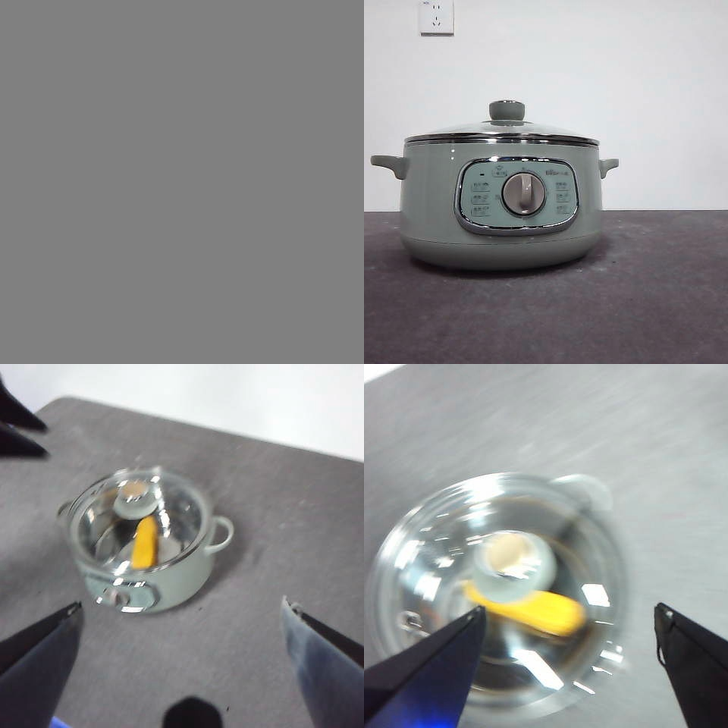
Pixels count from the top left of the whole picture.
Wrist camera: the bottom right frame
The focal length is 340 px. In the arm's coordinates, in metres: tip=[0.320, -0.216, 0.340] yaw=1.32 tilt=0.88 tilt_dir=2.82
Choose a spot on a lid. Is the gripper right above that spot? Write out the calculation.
Lid: pixel (497, 591)
Going straight down, the gripper lands at: (551, 687)
Error right in the picture ≈ -0.051 m
Error up in the picture ≈ 0.073 m
Picture right, in the arm's axes = (cos(yaw), sin(yaw)) = (cos(1.32), sin(1.32)) = (0.248, 0.969)
Picture up, in the arm's axes = (-sin(yaw), cos(yaw)) = (-0.969, 0.248)
Move = error right × picture right + error up × picture up = -0.051 × (0.248, 0.969) + 0.073 × (-0.969, 0.248) = (-0.083, -0.031) m
Target = tip + move = (0.320, -0.216) + (-0.083, -0.031) = (0.237, -0.247) m
Length of the move = √((-0.083)² + (-0.031)²) = 0.089 m
Lined up (within 0.02 m)? 0.089 ≥ 0.02, so no
